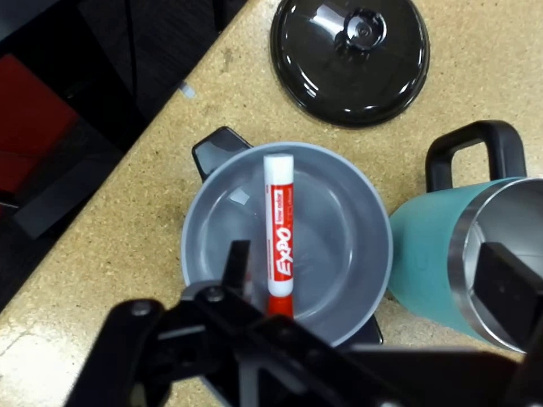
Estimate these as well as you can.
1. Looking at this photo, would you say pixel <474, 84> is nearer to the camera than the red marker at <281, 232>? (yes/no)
No.
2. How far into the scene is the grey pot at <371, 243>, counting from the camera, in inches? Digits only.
11.0
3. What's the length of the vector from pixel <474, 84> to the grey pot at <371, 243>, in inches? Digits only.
6.3
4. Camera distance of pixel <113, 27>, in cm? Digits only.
102.8
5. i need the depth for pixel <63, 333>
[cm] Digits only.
27.8
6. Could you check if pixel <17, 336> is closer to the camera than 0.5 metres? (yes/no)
Yes.
